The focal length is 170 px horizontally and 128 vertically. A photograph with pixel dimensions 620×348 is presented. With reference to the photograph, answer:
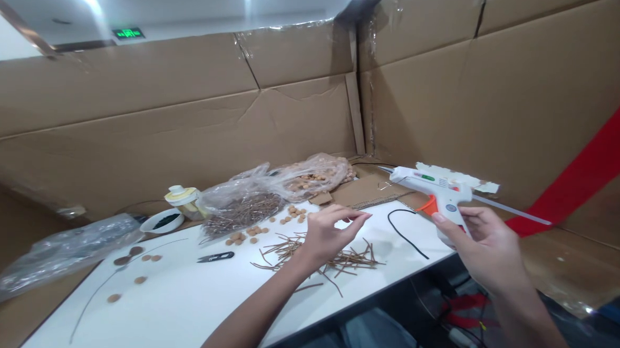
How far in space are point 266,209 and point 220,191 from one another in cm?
15.2

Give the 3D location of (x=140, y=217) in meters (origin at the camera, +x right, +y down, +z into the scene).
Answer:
(-0.641, 0.217, 0.676)

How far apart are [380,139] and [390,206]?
38.9 cm

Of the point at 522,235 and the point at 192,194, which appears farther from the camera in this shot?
the point at 192,194

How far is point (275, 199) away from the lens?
0.581m

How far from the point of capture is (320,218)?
0.732 feet

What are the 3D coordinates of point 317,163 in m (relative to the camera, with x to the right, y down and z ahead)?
(0.026, -0.044, 0.551)

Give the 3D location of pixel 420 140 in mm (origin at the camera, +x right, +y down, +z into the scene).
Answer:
(343, -140, 512)

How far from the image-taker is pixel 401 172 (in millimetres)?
228

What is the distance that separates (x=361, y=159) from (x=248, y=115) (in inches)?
21.03

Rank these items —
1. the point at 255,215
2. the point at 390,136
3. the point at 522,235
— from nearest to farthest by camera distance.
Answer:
1. the point at 522,235
2. the point at 255,215
3. the point at 390,136

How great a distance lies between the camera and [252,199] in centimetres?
54.8

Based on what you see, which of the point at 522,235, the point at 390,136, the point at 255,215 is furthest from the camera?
the point at 390,136

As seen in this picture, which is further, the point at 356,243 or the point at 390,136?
the point at 390,136

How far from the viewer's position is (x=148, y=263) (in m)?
0.478

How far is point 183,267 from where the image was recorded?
441mm

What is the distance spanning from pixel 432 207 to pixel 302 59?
0.658m

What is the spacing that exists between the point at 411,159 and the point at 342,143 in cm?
30.2

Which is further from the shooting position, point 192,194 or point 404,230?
point 192,194

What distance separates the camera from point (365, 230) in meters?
0.415

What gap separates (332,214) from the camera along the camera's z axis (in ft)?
0.743

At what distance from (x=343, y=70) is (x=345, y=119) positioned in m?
0.220

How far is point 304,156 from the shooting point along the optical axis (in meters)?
0.738
